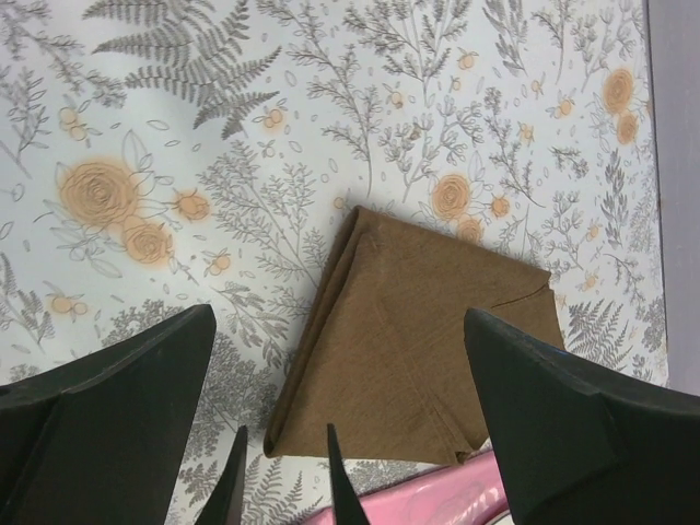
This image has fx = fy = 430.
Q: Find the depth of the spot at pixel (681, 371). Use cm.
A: About 57.8 cm from the camera.
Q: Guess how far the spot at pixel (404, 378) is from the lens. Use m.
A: Close to 0.402 m.
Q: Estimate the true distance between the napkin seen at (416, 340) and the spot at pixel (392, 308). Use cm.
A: Just about 4.6 cm.
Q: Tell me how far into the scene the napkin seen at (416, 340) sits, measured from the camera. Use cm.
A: Looks like 39.5 cm.
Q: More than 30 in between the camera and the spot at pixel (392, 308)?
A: No
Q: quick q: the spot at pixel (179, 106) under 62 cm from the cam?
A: Yes
